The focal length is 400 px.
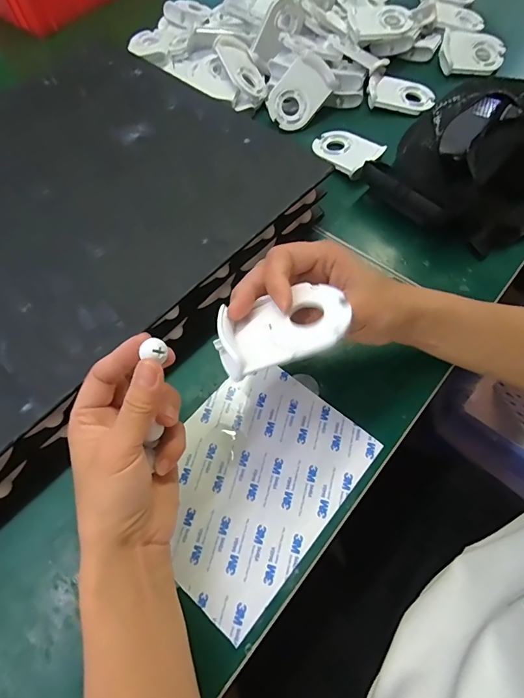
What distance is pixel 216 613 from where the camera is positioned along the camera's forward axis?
0.27 metres

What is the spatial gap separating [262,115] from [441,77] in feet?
0.90

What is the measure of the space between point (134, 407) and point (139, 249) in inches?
6.85

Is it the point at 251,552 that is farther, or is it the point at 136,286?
the point at 136,286

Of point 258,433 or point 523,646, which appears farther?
point 258,433

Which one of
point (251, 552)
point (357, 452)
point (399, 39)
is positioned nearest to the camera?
point (251, 552)

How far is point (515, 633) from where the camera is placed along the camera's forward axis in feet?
0.80

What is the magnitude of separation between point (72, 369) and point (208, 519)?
0.15m

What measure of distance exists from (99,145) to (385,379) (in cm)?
34.8

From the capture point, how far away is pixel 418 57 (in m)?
0.57

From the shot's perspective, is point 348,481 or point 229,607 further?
point 348,481

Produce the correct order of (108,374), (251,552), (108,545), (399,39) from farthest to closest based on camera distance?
(399,39), (251,552), (108,374), (108,545)

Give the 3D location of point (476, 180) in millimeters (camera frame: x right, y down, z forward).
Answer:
(198, -155, 370)

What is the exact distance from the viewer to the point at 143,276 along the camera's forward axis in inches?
13.15

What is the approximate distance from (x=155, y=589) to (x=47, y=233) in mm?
302

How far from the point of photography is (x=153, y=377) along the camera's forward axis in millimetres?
231

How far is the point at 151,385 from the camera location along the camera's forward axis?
0.23 metres

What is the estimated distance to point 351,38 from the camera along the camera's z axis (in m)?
0.55

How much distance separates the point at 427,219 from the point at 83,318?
33.6 centimetres

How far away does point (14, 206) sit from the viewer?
14.78 inches

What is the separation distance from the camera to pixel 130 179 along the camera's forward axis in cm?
39.0

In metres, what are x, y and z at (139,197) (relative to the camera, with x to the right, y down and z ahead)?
(-0.117, -0.144, 0.383)

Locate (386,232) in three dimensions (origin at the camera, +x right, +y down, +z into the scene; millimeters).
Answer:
(132, -124, 428)
